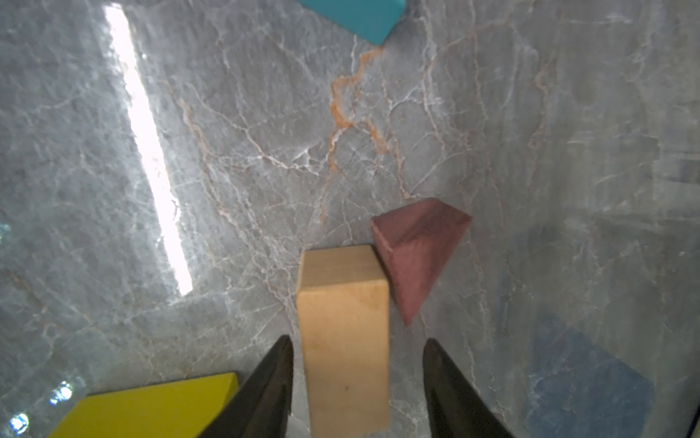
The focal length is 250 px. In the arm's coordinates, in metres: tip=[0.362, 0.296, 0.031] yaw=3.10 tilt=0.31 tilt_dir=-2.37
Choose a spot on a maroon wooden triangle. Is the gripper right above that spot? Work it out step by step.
Maroon wooden triangle: at (416, 258)
Going straight down, the gripper lands at: (356, 353)
Gap right in the picture ~ 0.017 m
Gap up in the picture ~ 0.041 m
Picture right, in the arm's axes = (cos(yaw), sin(yaw)) = (cos(3.10), sin(3.10)) = (-0.999, 0.042)
Picture up, in the arm's axes = (-sin(yaw), cos(yaw)) = (-0.042, -0.999)
Move = gap right * picture right + gap up * picture up = 0.017 * (-0.999, 0.042) + 0.041 * (-0.042, -0.999) = (-0.019, -0.040) m
Target = tip + move = (0.362, 0.296) + (-0.019, -0.040) = (0.343, 0.256) m
Distance to move = sqrt((-0.019)**2 + (-0.040)**2) = 0.044 m
Lined up (within 0.02 m)? 0.044 >= 0.02, so no
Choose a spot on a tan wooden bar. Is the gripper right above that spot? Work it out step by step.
Tan wooden bar: at (343, 322)
Going straight down, the gripper lands at: (356, 353)
Gap right in the picture ~ -0.006 m
Gap up in the picture ~ 0.022 m
Picture right, in the arm's axes = (cos(yaw), sin(yaw)) = (cos(3.10), sin(3.10)) = (-0.999, 0.042)
Picture up, in the arm's axes = (-sin(yaw), cos(yaw)) = (-0.042, -0.999)
Move = gap right * picture right + gap up * picture up = -0.006 * (-0.999, 0.042) + 0.022 * (-0.042, -0.999) = (0.005, -0.022) m
Target = tip + move = (0.362, 0.296) + (0.005, -0.022) = (0.367, 0.274) m
Distance to move = sqrt(0.005**2 + (-0.022)**2) = 0.023 m
Lined up (within 0.02 m)? 0.023 >= 0.02, so no
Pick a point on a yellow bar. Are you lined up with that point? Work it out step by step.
Yellow bar: at (151, 405)
Going straight down, the gripper lands at: (356, 353)
Gap right in the picture ~ -0.079 m
Gap up in the picture ~ -0.019 m
Picture right, in the arm's axes = (cos(yaw), sin(yaw)) = (cos(3.10), sin(3.10)) = (-0.999, 0.042)
Picture up, in the arm's axes = (-sin(yaw), cos(yaw)) = (-0.042, -0.999)
Move = gap right * picture right + gap up * picture up = -0.079 * (-0.999, 0.042) + (-0.019) * (-0.042, -0.999) = (0.080, 0.016) m
Target = tip + move = (0.362, 0.296) + (0.080, 0.016) = (0.442, 0.312) m
Distance to move = sqrt(0.080**2 + 0.016**2) = 0.082 m
Lined up (within 0.02 m)? 0.082 >= 0.02, so no
